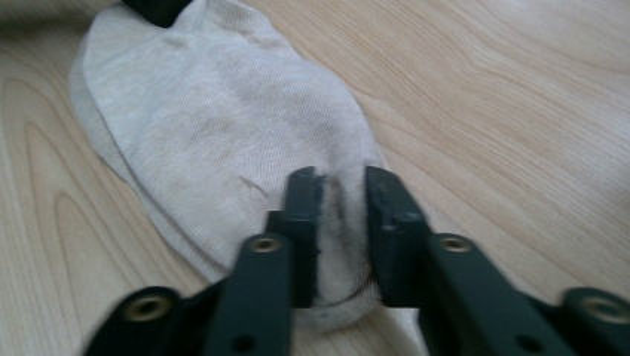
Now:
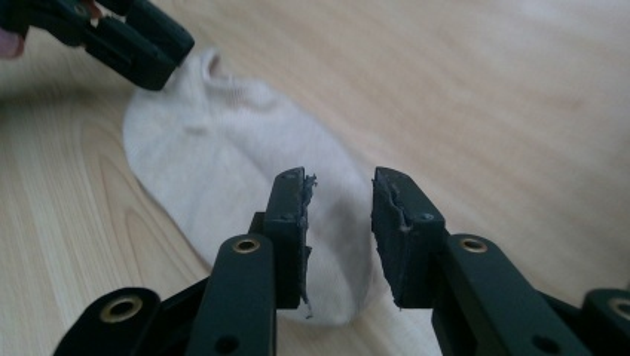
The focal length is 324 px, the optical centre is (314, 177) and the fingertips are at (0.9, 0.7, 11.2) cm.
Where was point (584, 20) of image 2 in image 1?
out of view
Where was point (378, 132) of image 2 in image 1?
[388, 100]
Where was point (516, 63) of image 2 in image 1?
[554, 22]
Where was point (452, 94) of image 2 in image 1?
[478, 57]
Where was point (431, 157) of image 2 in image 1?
[456, 132]
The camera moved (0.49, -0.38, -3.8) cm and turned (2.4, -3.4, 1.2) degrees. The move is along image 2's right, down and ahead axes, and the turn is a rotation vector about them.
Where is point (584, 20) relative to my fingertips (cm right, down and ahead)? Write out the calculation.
Same point in image 1: out of view, so can't triangulate
Depth by eye ≈ 20.7 cm
Right of the camera ≈ 17.4 cm
Down from the camera ≈ -10.2 cm
Offset = (right, down, depth) − fingertips = (17.4, -10.2, 20.7) − (0.9, 0.7, 11.2) = (16.5, -10.9, 9.5) cm
Would closing now pinch that exact spot? no
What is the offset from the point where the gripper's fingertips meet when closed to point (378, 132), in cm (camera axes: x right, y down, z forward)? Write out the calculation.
Same point in image 1: (388, 100)
Lens distortion: small
With the camera's turn undone = (388, 100) rotated by (-2.4, 3.4, -1.2) degrees = (406, 111)
Parallax in x = 406 − 378 = 28 px
Pixels from centre = 406 − 314 = 92 px
Depth = (focal length × move right − pixels from centre × move ahead) / parallax = (324 × 0.49 − 92 × (-3.8)) / 28 = (158.76 − (-349.6)) / 28 = 508.36 / 28 = 18.2 cm
Right of the camera = (x − centre x) × depth / focal length = (378 − 314) × 18.2 / 324 = 3.6 cm
Down from the camera = (y − centre y) × depth / focal length = (132 − 177) × 18.2 / 324 = -2.5 cm
Offset = (right, down, depth) − fingertips = (3.6, -2.5, 18.2) − (0.9, 0.7, 11.2) = (2.7, -3.2, 7.0) cm
Would closing now pinch that exact spot? no
